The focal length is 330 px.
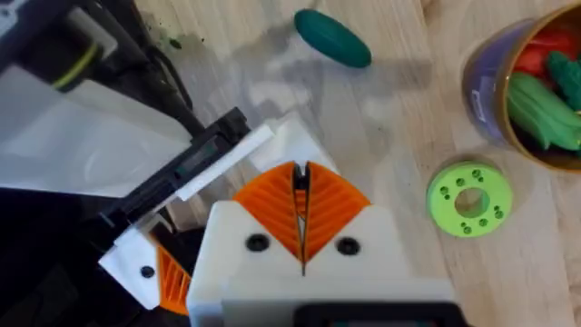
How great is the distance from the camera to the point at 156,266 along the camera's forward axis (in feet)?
0.783

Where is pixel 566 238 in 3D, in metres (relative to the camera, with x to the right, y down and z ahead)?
(0.325, 0.095, 0.396)

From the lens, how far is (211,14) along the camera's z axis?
35.9 cm

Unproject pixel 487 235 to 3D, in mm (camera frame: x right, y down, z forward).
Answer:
(233, 93, 402)

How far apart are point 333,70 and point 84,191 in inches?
10.64

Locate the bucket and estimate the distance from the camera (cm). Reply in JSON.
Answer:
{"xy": [521, 86], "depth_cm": 28.2}

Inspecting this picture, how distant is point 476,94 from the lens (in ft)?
1.048

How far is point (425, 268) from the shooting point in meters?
0.419

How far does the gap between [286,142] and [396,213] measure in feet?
0.805

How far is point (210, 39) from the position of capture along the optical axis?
366 millimetres

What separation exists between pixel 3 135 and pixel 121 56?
91 millimetres

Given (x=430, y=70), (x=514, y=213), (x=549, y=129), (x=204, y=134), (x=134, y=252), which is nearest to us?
(x=204, y=134)

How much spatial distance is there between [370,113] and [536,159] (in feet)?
0.527

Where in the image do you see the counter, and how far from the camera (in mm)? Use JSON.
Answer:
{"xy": [390, 118], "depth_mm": 374}

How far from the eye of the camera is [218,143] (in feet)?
0.637

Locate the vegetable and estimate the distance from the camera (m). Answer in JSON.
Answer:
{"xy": [331, 38], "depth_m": 0.328}

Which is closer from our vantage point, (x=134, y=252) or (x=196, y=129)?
(x=196, y=129)

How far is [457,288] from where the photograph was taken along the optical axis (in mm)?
424

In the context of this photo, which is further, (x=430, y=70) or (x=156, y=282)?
(x=430, y=70)

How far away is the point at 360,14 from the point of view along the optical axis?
0.348 metres
